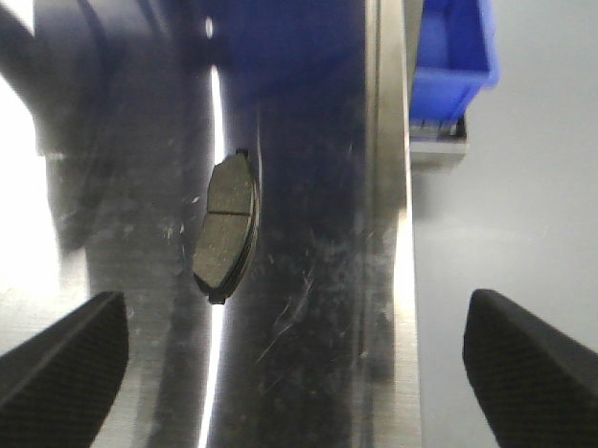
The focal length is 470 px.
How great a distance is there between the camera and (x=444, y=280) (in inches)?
42.58

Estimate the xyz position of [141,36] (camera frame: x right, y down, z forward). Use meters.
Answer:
(-0.145, -0.173, 0.433)

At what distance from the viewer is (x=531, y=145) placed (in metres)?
1.173

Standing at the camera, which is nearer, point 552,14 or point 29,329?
point 29,329

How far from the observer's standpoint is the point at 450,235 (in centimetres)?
111.1

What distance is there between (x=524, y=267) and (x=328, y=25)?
88.0 centimetres

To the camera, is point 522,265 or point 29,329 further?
point 522,265

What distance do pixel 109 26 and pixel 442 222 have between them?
87.2cm

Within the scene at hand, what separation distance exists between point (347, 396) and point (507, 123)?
1088 millimetres

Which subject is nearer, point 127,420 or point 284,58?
point 127,420

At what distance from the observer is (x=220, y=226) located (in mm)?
332

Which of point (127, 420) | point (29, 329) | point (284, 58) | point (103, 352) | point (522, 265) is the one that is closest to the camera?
point (103, 352)

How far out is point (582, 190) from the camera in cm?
112.1

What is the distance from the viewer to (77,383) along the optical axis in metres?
0.092

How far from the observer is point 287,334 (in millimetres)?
312

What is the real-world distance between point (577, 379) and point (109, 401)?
0.093 metres

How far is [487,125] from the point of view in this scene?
1.197 metres

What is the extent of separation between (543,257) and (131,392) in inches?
40.24

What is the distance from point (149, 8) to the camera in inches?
17.61

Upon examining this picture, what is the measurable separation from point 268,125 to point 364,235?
118 mm

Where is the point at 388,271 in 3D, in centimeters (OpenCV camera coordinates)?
(6.1, 3.2, 32.3)

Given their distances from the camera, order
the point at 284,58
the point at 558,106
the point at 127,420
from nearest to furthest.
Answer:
1. the point at 127,420
2. the point at 284,58
3. the point at 558,106

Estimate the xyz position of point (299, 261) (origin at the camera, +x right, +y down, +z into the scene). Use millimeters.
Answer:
(0, 26, 330)
